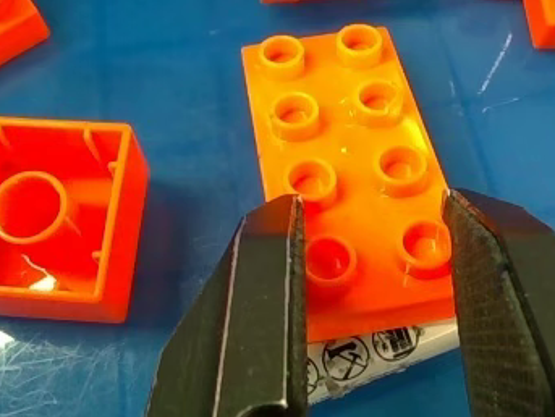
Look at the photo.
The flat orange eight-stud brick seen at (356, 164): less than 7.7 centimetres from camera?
no
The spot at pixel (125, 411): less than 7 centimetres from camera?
no
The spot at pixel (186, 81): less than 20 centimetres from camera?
yes
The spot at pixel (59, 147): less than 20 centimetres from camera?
yes
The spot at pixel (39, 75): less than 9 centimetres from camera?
no
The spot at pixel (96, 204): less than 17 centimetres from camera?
yes
